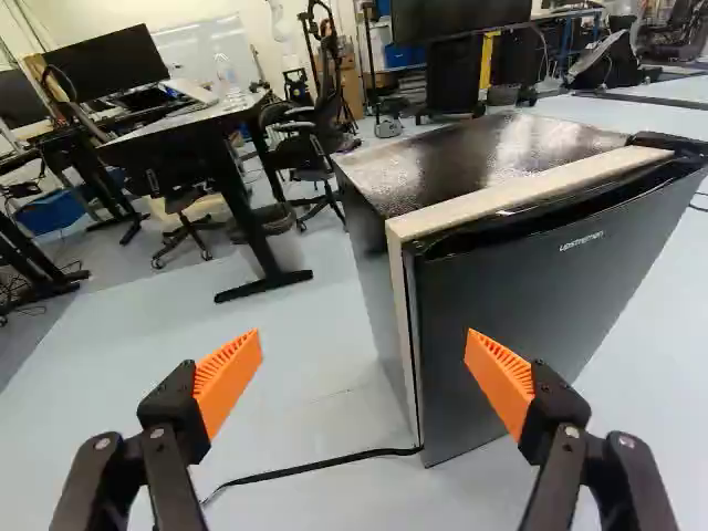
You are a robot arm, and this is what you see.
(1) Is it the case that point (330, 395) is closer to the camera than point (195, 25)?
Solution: Yep.
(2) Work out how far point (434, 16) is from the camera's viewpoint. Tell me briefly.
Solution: Roughly 2.91 m.
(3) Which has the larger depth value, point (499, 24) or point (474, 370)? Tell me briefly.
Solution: Point (499, 24) is farther.
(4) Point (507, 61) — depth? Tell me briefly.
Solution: About 3.44 m.
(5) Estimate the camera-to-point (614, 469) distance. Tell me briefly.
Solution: About 0.09 m.
